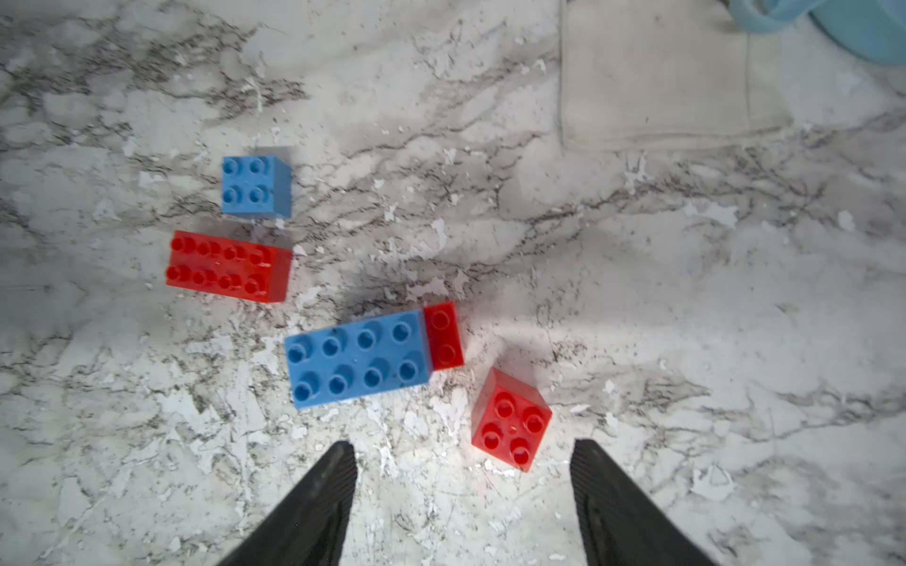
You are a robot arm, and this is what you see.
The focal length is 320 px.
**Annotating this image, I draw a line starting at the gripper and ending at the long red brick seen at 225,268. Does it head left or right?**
left

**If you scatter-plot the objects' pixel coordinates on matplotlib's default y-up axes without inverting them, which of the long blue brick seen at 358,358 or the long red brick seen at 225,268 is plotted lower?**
the long red brick

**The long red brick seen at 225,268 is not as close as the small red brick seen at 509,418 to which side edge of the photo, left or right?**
right

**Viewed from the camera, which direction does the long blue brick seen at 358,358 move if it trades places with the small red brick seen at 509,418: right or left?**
right

